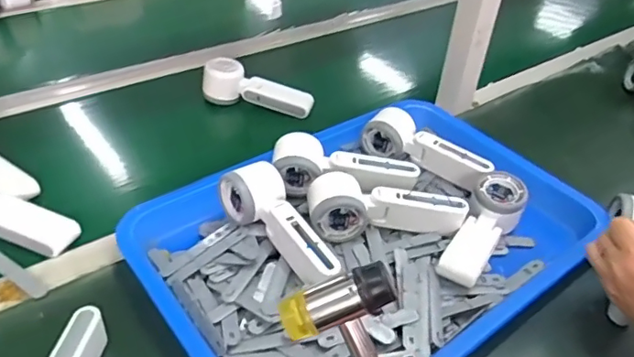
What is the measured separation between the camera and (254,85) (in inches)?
31.85

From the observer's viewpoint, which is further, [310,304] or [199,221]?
[199,221]

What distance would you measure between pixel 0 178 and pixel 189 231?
0.793 ft

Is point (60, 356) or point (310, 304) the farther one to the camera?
point (60, 356)

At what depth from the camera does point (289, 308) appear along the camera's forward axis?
0.28 m

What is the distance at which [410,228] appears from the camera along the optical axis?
580 millimetres

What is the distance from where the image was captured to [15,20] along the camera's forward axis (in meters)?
1.05

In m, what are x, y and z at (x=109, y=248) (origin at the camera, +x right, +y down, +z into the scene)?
(-0.219, 0.074, 0.559)

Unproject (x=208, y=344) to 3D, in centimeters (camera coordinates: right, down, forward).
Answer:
(-9.6, 14.7, 46.8)

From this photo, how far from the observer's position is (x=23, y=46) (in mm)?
1069

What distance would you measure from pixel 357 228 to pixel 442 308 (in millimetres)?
116

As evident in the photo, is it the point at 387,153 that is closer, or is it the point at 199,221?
the point at 199,221

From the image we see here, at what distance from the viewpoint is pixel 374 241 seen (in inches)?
22.10

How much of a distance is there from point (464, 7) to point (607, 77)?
1.342 ft

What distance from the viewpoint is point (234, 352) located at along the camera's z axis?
46.2 centimetres

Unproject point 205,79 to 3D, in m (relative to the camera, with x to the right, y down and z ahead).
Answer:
(-0.169, -0.151, 0.805)

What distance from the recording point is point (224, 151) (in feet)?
2.86

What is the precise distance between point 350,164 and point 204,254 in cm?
19.2

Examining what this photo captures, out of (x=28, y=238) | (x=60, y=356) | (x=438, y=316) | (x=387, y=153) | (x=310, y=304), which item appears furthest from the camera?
(x=387, y=153)

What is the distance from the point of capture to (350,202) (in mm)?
537

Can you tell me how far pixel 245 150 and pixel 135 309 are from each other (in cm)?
39.8

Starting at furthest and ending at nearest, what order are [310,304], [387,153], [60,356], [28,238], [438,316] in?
1. [387,153]
2. [28,238]
3. [438,316]
4. [60,356]
5. [310,304]

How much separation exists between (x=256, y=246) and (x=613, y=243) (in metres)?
0.34
